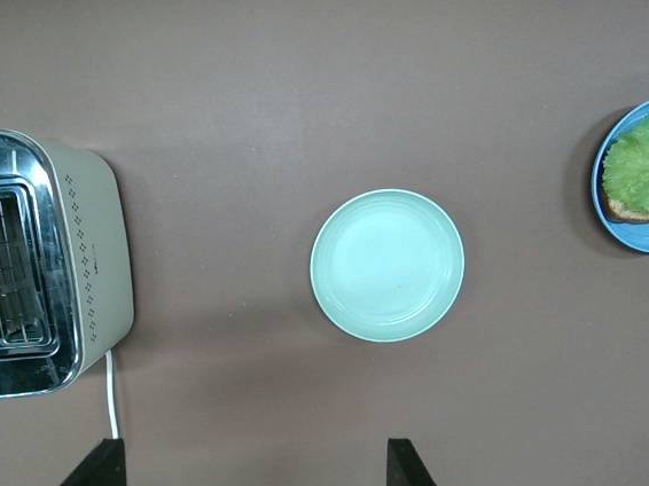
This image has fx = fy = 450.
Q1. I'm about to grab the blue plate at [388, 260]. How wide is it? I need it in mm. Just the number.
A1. 198

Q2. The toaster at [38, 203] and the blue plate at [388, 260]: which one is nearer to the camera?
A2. toaster

